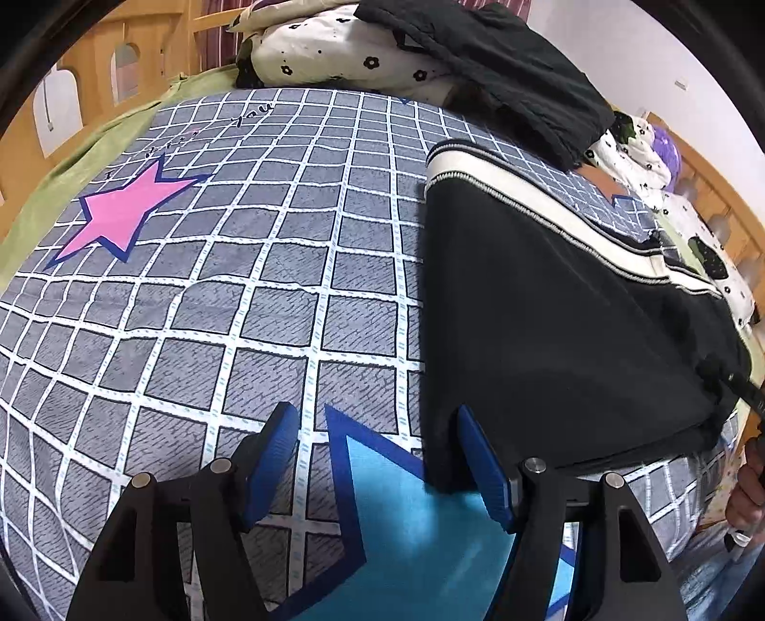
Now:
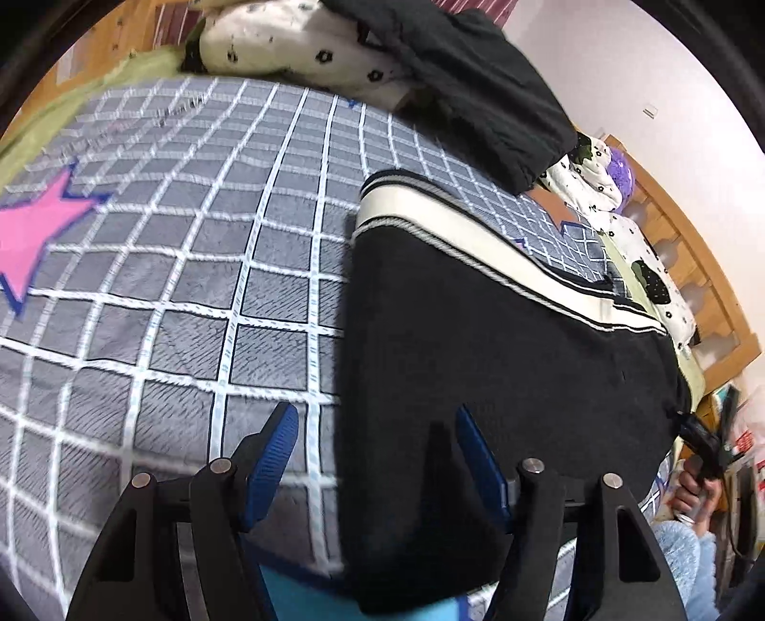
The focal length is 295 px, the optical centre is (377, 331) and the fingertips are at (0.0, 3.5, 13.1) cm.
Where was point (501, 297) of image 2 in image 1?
[555, 244]
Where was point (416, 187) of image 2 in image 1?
[473, 152]
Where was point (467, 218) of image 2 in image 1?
[520, 179]
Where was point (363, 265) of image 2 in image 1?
[435, 207]
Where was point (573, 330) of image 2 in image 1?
[629, 288]
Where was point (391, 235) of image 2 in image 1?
[457, 188]
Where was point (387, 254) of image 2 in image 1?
[455, 202]
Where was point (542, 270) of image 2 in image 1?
[592, 227]
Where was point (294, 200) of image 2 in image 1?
[371, 172]
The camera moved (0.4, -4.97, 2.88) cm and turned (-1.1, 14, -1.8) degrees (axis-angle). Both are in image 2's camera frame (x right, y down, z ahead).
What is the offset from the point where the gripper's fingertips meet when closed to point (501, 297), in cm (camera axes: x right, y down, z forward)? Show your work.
Same point in image 1: (555, 244)
Lens distortion: too large to triangulate
Depth ≈ 18.3 cm
Right of the camera ≈ 8.3 cm
Down from the camera ≈ -2.2 cm
Offset = (right, down, depth) - fingertips = (8.3, -2.2, 18.3) - (0.0, 3.5, 13.1) = (8.3, -5.7, 5.2) cm
Between the fingers? no
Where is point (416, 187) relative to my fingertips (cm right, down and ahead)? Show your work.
Same point in image 1: (473, 152)
Lens distortion: too large to triangulate
Depth ≈ 17.4 cm
Right of the camera ≈ 2.5 cm
Down from the camera ≈ -9.4 cm
Offset = (right, down, depth) - fingertips = (2.5, -9.4, 17.4) - (0.0, 3.5, 13.1) = (2.5, -12.9, 4.3) cm
Between the fingers? no
